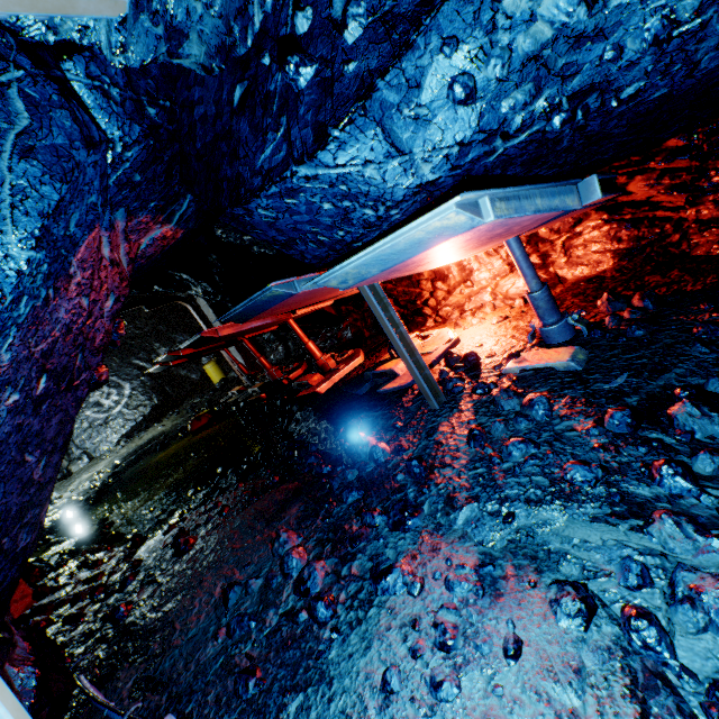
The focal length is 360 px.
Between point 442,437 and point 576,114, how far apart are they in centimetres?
291

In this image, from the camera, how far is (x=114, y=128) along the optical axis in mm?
2082

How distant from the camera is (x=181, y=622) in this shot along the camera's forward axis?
132 inches

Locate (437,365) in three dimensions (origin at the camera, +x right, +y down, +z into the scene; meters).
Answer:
(1.22, 0.10, 5.60)

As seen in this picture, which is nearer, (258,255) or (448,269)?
(258,255)

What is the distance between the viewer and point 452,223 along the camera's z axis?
2.24m

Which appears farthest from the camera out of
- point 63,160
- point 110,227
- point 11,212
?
point 110,227

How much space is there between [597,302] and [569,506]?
3.08m

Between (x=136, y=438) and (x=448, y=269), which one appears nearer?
(x=448, y=269)

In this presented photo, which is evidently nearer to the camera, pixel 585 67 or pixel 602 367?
pixel 585 67

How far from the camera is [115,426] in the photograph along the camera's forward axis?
14789mm

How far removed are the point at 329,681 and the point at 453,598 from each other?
0.90 m

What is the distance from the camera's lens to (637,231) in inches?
203

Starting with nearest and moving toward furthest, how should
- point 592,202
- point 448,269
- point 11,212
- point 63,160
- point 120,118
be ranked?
point 11,212 → point 63,160 → point 120,118 → point 592,202 → point 448,269

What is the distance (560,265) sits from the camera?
6102mm

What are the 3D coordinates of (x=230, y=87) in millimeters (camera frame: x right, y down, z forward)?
(-730, -1545, 2039)

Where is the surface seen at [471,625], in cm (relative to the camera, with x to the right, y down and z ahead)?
(66, 156, 211)

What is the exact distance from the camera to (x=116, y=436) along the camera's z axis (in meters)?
14.7

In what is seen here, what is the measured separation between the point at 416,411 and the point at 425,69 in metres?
3.66

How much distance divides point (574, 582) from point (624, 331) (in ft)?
9.48

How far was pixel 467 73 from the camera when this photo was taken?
5.11 ft

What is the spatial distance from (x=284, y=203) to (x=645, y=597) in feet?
9.72

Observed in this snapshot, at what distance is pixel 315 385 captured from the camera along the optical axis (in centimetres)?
778
